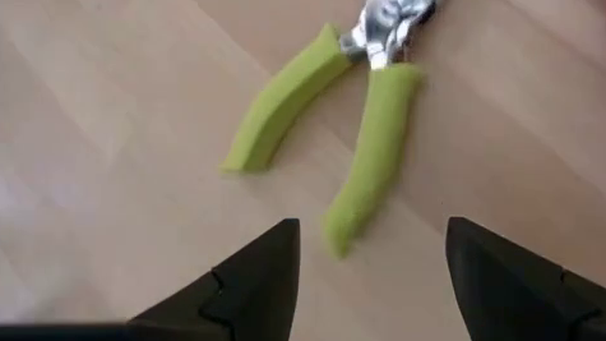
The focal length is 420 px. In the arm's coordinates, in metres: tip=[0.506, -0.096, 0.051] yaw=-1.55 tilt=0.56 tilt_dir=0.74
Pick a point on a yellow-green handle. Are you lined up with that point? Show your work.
Yellow-green handle: pixel (396, 81)
Spot straight below the gripper: (422, 220)
Error right in the picture ≈ -0.007 m
Error up in the picture ≈ 0.053 m
Picture right, in the arm's axes = (cos(yaw), sin(yaw)) = (cos(-1.55), sin(-1.55)) = (0.021, -1.000)
Picture up, in the arm's axes = (-sin(yaw), cos(yaw)) = (1.000, 0.021)
Move = error right × picture right + error up × picture up = -0.007 × (0.021, -1.000) + 0.053 × (1.000, 0.021) = (0.053, 0.008) m
New position = tip + move = (0.506, -0.096) + (0.053, 0.008) = (0.559, -0.088) m
Distance to move = √(0.053² + 0.008²) = 0.054 m
Lined up (within 0.02 m)? 0.054 ≥ 0.02, so no
